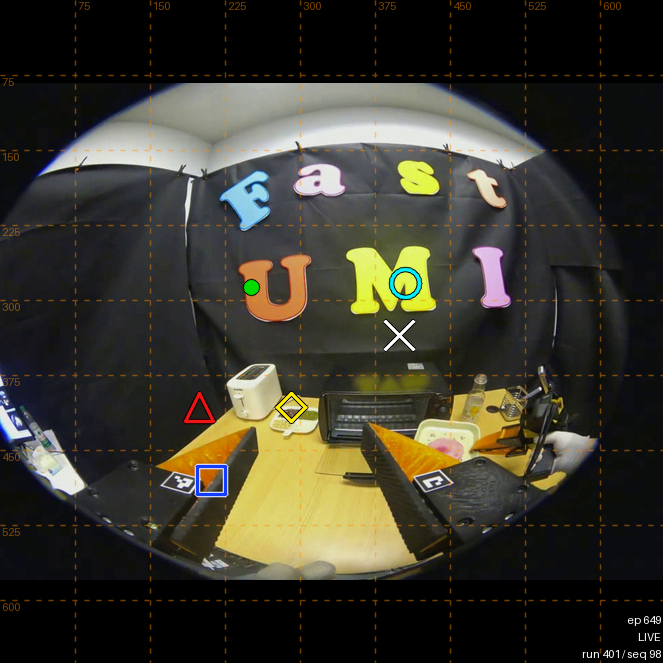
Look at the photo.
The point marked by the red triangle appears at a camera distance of 77.8 cm.
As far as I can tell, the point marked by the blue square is 6.7 cm from the camera.
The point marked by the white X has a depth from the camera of 78.6 cm.
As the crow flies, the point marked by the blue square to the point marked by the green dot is 84.2 cm.
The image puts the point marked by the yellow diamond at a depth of 66.8 cm.
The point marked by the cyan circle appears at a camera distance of 76.4 cm.
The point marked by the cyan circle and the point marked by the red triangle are 102.2 cm apart.
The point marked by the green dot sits 81.9 cm from the camera.
